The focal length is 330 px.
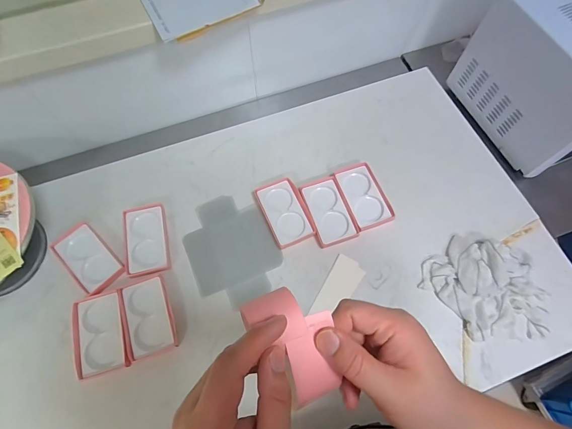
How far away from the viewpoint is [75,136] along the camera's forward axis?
2.373ft

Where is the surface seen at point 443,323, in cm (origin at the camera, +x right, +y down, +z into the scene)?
(30.3, 20.9, 63.2)

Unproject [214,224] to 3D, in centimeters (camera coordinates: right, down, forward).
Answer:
(-15.5, 2.2, 71.3)

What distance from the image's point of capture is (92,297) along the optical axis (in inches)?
24.99

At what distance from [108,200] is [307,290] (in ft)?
1.659

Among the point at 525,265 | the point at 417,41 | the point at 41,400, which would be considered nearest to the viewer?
the point at 41,400

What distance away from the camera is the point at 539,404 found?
1.164 meters

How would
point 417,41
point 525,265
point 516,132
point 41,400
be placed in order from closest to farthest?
point 41,400 → point 525,265 → point 516,132 → point 417,41

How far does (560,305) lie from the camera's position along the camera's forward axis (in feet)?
2.107

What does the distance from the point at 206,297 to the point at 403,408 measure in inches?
19.37

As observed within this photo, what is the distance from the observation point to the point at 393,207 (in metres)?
0.703

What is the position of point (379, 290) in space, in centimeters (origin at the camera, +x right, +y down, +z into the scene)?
(18.6, 15.2, 65.7)

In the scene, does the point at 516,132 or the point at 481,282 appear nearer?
the point at 481,282

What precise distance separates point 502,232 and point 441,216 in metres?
0.130

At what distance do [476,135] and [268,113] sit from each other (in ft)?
1.731

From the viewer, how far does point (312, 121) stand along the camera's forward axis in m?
0.790

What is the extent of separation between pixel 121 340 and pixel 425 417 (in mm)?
553

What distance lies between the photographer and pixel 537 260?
0.667 metres

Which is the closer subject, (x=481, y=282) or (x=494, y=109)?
(x=481, y=282)

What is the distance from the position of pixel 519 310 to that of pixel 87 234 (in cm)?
87.2

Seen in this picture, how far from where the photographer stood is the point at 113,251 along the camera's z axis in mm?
673

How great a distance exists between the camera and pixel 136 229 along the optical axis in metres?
0.685

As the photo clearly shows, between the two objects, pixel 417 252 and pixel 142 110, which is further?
pixel 142 110
